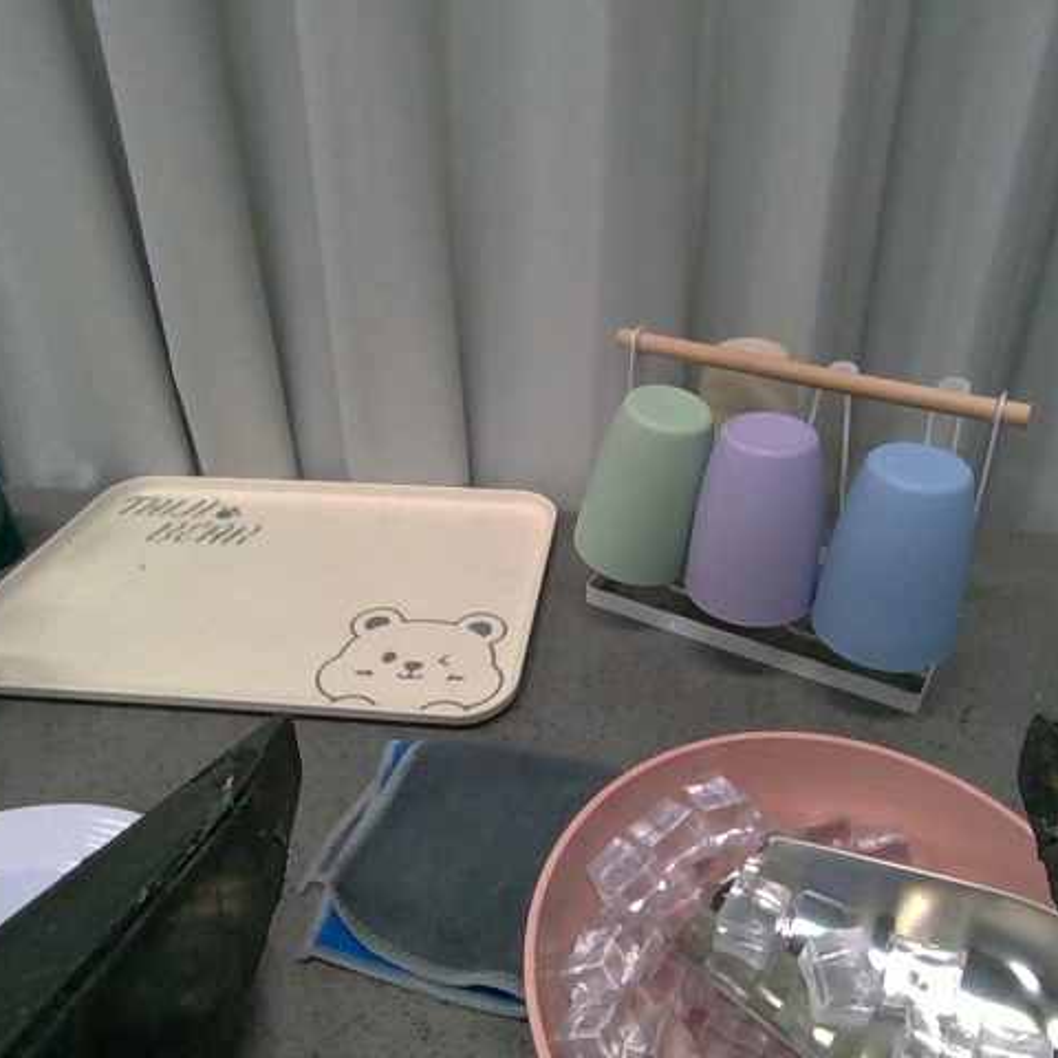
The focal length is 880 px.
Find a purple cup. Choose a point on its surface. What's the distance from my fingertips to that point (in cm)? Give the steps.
Where the fingertips would meet: pixel (638, 737), depth ≈ 10.0 cm
Purple cup: pixel (757, 534), depth ≈ 47.7 cm
Forward = object depth - fingertip depth = 47.7 - 10.0 = 37.7 cm
Right of the fingertips ≈ 9.4 cm
Down from the fingertips ≈ -2.5 cm
Straight-line distance = sqrt(forward^2 + right^2 + down^2) = sqrt(37.7^2 + 9.4^2 + (-2.5)^2) = 38.9 cm
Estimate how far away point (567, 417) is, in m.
0.69
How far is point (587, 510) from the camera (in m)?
0.55
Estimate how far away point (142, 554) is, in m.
0.67
